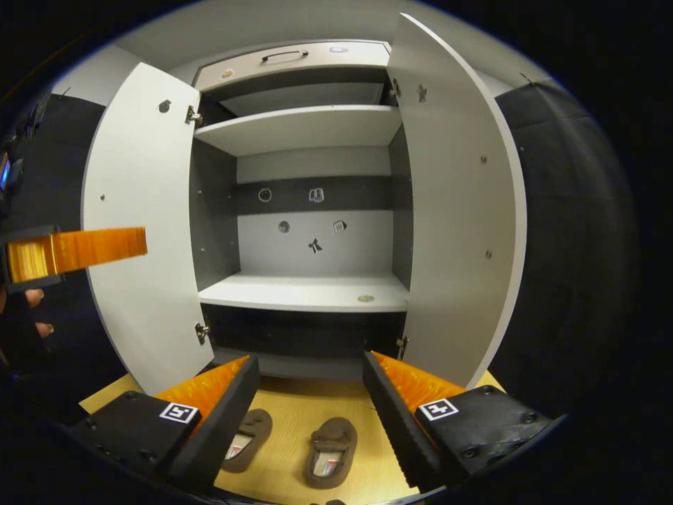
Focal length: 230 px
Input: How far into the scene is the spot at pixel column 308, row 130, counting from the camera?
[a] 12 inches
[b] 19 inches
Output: [b]
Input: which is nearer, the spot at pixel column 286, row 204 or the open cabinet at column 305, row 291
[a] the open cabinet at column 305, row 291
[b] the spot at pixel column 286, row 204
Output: [a]
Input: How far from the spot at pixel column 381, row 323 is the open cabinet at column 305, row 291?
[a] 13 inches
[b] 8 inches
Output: [a]
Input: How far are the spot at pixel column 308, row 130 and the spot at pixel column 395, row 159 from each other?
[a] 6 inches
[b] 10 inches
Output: [b]
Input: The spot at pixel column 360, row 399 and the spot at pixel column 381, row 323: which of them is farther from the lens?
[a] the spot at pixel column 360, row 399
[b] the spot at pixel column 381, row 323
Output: [b]
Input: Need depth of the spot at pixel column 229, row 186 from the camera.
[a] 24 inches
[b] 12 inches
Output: [a]
